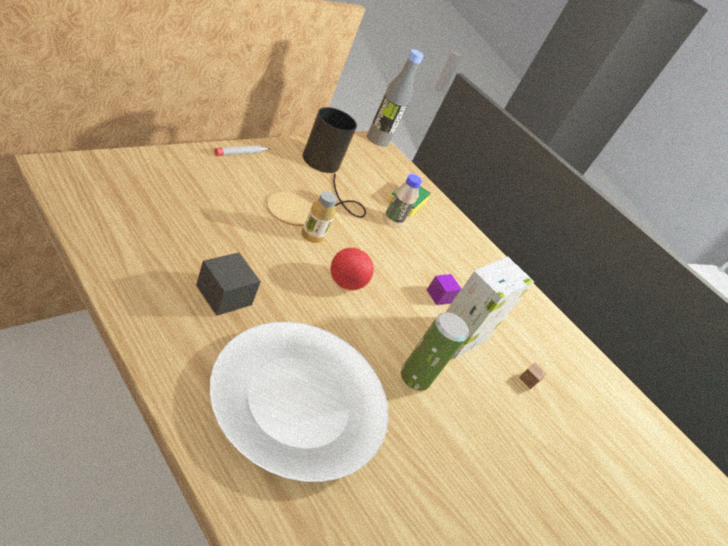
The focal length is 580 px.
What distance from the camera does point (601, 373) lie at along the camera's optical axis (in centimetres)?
110.8

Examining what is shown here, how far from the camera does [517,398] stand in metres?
0.976

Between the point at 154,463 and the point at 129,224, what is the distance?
71.6cm

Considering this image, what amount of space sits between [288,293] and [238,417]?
0.257 metres

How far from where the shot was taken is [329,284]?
3.285 ft

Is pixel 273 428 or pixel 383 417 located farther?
pixel 383 417

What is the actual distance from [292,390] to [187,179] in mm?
468

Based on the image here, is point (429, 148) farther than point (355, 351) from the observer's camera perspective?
Yes

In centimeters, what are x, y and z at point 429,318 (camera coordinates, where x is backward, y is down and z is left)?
(-103.7, 8.0, -11.7)

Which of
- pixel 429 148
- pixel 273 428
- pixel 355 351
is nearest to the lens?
pixel 273 428

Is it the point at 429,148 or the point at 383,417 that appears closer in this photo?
the point at 383,417

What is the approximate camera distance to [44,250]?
138.4 cm

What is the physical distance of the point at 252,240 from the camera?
100.6 cm

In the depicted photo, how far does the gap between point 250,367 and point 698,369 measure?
3.166 feet

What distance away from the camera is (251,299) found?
2.913 feet

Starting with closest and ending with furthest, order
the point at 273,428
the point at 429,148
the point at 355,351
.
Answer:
the point at 273,428 < the point at 355,351 < the point at 429,148

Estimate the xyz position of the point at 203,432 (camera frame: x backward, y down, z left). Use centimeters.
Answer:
(-72.4, 19.9, 20.0)

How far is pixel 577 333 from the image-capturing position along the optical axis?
3.844 feet

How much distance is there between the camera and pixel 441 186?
5.370 feet

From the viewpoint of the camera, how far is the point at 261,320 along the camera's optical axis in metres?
0.887

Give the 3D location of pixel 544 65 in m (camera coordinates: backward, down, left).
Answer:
(-2.205, -0.787, -0.684)

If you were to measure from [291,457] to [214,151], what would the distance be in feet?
2.139

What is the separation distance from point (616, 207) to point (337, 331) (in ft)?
2.447
